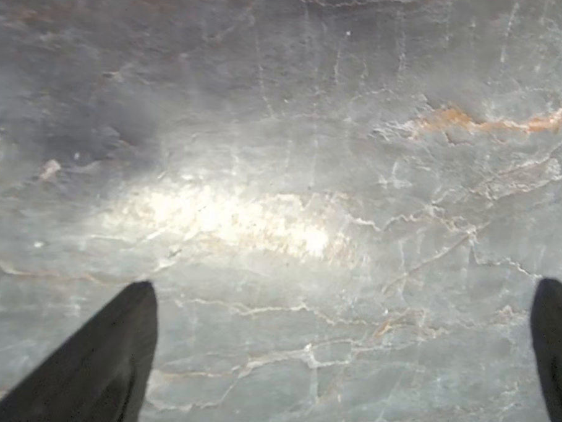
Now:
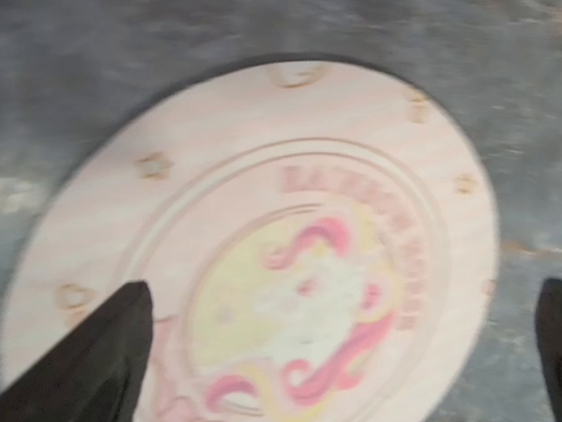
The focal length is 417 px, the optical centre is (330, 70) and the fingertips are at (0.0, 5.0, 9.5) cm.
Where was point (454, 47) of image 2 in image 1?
out of view
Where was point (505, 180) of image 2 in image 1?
[441, 33]
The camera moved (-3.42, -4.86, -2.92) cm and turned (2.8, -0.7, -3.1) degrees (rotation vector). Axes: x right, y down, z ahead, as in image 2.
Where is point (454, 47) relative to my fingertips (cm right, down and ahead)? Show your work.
Same point in image 1: out of view, so can't triangulate
Depth by eye ≈ 16.0 cm
Right of the camera = (x - centre x) · depth / focal length = (454 - 330) · 16.0 / 417 = 4.8 cm
Down from the camera = (y - centre y) · depth / focal length = (47 - 70) · 16.0 / 417 = -0.9 cm
From the fingertips = (right, down, depth) - fingertips = (4.8, -0.9, 16.0) - (0.0, 5.0, 9.5) = (4.8, -5.9, 6.5) cm
Would the fingertips close on that exact spot? no
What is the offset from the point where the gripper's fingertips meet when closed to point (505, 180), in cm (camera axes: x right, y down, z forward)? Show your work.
Same point in image 1: (441, 33)
Lens distortion: small
Without the rotation = (441, 33) rotated by (-2.8, 0.7, 3.1) degrees = (447, 60)
Shift in y = 60 - 180 = -120 px
Pixels from centre = 60 - 70 = -10 px
Depth = (focal length · move down - pixels from centre · move ahead) / shift = (417 · (-4.86) - (-10) · (-2.92)) / (-120) = (-2026.62 - 29.2) / (-120) = -2055.82 / (-120) = 17.1 cm
Right of the camera ≈ 7.2 cm
Down from the camera ≈ 4.3 cm
From the fingertips = (right, down, depth) - fingertips = (7.2, 4.3, 17.1) - (0.0, 5.0, 9.5) = (7.2, -0.7, 7.6) cm
Would the fingertips close on that exact spot? no
